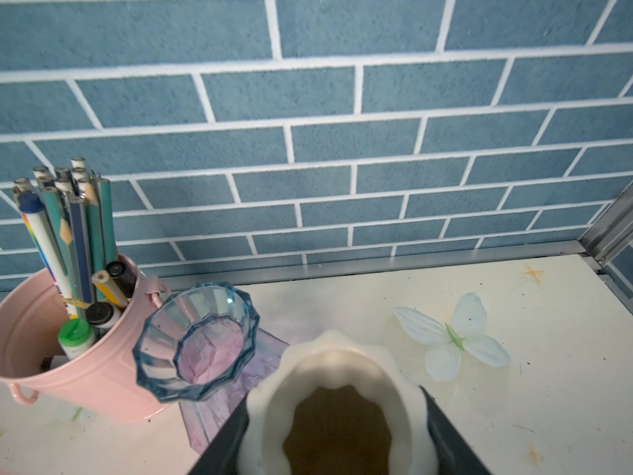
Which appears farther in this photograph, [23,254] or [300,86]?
[23,254]

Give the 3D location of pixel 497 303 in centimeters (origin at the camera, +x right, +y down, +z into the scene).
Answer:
(22.1, 7.4, 31.1)

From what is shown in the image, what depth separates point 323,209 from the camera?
314 millimetres

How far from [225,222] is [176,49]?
0.160 meters

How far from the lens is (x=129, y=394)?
0.703ft

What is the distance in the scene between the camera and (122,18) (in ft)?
0.621

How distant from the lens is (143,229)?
0.315 m

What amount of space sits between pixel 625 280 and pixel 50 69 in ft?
2.191

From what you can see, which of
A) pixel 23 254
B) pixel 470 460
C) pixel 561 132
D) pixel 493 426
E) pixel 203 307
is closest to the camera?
pixel 470 460

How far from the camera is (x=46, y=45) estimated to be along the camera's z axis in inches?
7.76

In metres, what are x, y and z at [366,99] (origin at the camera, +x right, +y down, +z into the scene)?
(0.044, -0.111, 0.234)

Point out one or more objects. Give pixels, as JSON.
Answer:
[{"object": "white ribbed vase", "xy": [336, 370]}]

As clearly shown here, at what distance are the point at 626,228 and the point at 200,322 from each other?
1.697 feet

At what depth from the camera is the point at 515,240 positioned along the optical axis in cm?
38.3

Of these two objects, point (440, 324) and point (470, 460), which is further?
point (440, 324)

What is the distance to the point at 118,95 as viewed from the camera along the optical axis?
0.221 m

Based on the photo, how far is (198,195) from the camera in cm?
28.8

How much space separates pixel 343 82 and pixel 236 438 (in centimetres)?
23.2
